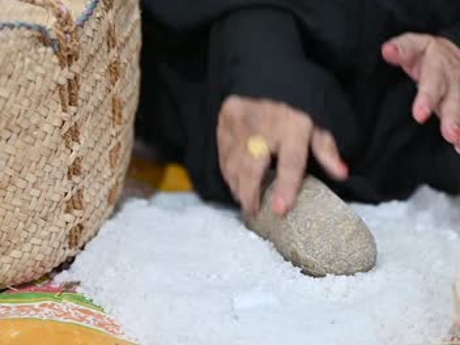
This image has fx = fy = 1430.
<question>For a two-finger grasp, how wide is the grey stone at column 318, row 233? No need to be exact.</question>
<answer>Approximately 0.09 meters</answer>
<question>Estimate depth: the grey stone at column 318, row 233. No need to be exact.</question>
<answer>Approximately 1.61 meters</answer>
